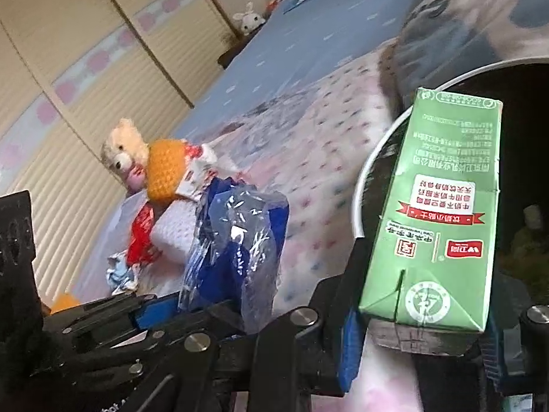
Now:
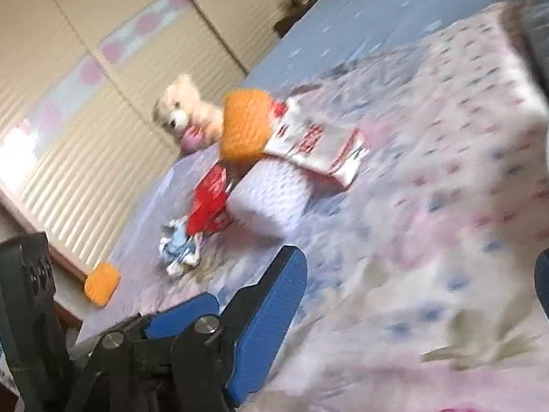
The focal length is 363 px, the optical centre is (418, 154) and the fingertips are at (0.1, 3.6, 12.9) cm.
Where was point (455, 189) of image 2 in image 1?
[303, 220]
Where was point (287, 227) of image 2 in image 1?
[190, 256]
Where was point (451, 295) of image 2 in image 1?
[285, 304]
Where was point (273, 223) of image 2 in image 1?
[181, 253]
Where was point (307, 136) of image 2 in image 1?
[206, 180]
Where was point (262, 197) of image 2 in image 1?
[172, 232]
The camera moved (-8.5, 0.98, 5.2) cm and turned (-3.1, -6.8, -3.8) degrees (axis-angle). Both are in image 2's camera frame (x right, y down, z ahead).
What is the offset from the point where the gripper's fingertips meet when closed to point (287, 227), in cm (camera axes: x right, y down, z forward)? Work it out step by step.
In image 1: (190, 256)
Lens distortion: too large to triangulate
Estimated depth ~ 27.3 cm
Right of the camera ~ -10.5 cm
Down from the camera ~ 5.9 cm
Offset = (right, down, depth) - fingertips = (-10.5, 5.9, 27.3) - (0.1, 3.6, 12.9) = (-10.6, 2.3, 14.4) cm
Between the fingers? no
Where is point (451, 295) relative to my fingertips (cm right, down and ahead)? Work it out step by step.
In image 1: (285, 304)
Lens distortion: too large to triangulate
Estimated depth ~ 17.8 cm
Right of the camera ~ 1.7 cm
Down from the camera ~ 7.3 cm
Offset = (right, down, depth) - fingertips = (1.7, 7.3, 17.8) - (0.1, 3.6, 12.9) = (1.6, 3.7, 4.9) cm
Between the fingers? no
